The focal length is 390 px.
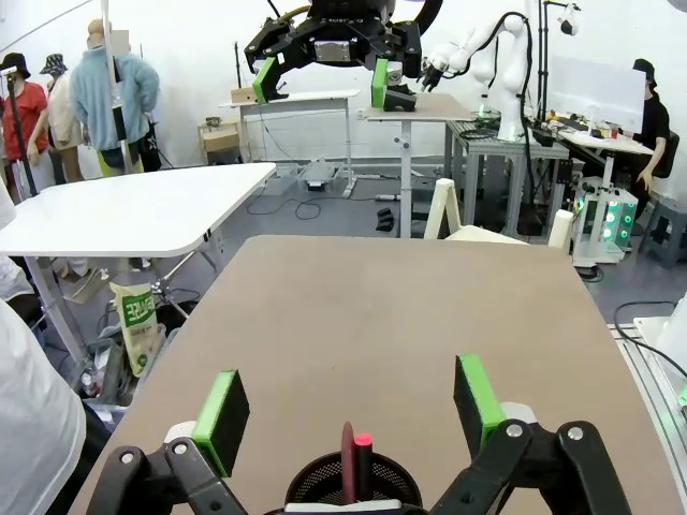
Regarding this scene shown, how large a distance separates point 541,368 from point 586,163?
249.7 cm

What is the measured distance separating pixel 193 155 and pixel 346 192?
6.668 feet

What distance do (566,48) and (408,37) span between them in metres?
3.95

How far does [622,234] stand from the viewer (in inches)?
91.52

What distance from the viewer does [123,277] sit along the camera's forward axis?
2.43 metres

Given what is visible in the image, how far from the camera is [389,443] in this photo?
0.35m

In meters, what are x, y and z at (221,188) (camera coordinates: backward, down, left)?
(-1.020, -0.216, 0.348)

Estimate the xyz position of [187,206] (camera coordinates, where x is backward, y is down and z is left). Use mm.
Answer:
(-916, -151, 404)

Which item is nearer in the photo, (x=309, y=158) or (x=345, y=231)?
(x=345, y=231)

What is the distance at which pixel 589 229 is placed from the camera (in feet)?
7.48

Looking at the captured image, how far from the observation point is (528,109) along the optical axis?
243.9 centimetres

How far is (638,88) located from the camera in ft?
5.13

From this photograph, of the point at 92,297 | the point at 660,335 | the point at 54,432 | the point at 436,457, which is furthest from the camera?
the point at 92,297

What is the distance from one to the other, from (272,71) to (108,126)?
2430 millimetres

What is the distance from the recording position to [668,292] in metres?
1.98

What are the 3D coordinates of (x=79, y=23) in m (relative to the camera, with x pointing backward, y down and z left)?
(-3.288, -3.028, 3.330)

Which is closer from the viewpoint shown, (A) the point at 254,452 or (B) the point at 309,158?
(A) the point at 254,452

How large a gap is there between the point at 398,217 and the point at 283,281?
2.46 metres

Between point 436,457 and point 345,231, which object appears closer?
point 436,457

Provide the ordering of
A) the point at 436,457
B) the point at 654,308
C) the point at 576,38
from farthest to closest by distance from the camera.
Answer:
the point at 576,38
the point at 654,308
the point at 436,457

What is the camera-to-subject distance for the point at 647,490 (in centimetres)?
24.9

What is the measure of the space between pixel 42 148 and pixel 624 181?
425.7 centimetres

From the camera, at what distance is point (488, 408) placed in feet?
0.35
